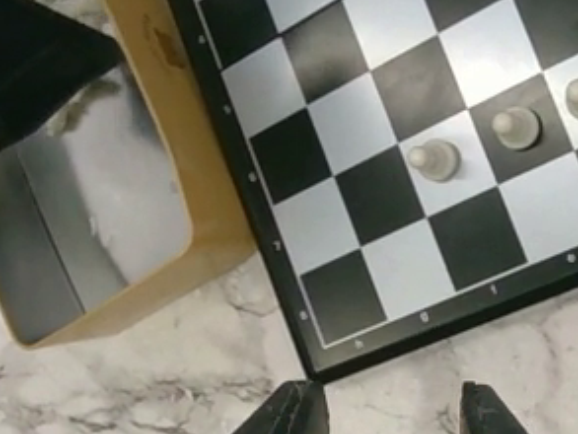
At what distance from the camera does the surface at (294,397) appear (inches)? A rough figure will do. About 5 inches from the camera.
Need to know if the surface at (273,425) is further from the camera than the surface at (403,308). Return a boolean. False
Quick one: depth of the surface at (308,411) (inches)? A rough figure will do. 5 inches or so.
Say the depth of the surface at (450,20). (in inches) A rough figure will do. It's 13 inches away.
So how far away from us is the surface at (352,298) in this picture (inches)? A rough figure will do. It's 14 inches away.
